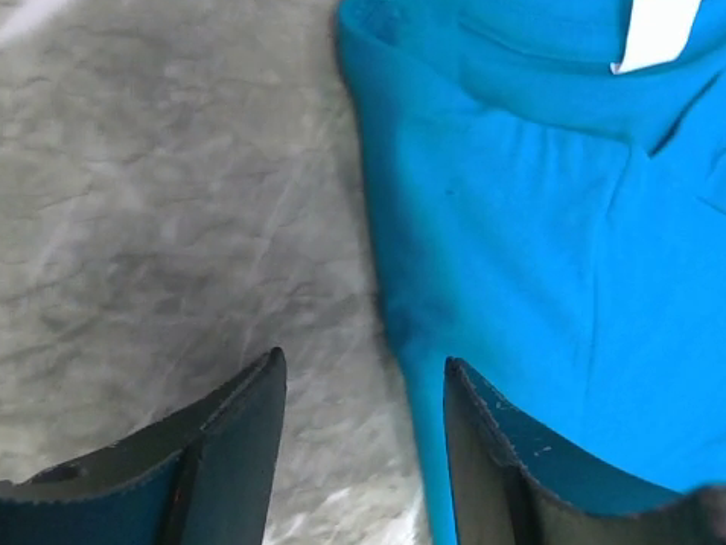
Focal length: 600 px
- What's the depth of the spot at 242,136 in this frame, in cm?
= 13.0
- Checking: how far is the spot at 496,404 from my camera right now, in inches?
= 4.2
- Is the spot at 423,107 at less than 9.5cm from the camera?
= no
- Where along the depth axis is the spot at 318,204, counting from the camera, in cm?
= 14.5
